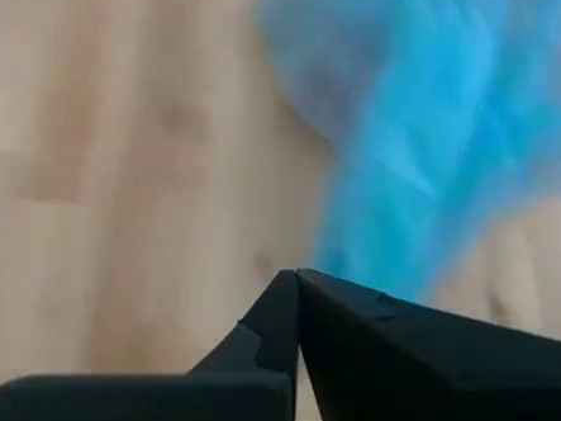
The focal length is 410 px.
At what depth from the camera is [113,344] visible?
0.863 ft

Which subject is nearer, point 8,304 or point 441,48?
point 8,304

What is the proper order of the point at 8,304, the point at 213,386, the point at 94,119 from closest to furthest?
the point at 213,386
the point at 8,304
the point at 94,119

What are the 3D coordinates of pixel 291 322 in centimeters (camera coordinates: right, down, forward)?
(0.2, 2.0, 7.5)

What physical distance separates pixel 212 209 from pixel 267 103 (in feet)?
0.358

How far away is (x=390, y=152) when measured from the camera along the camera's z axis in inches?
14.28

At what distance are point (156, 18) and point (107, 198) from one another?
175 mm

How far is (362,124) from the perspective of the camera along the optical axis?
36.7cm

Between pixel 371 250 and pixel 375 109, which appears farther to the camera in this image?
pixel 375 109

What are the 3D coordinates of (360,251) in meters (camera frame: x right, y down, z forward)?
(0.062, 0.032, 0.326)

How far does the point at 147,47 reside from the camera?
34.6cm

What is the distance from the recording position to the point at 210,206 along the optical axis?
0.311 meters

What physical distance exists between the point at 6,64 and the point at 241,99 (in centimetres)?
19.0

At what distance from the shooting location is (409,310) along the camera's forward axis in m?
0.072

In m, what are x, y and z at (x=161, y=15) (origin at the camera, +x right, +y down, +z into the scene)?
(-0.107, -0.174, 0.360)

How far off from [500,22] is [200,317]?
0.430 metres

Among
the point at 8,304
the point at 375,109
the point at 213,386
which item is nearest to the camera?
the point at 213,386

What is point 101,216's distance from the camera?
29.0cm

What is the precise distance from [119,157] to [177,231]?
0.243 feet

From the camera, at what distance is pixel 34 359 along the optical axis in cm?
24.9

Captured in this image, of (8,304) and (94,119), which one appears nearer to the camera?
(8,304)

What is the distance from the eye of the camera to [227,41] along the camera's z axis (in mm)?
366

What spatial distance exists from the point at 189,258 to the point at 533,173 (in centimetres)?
32.2
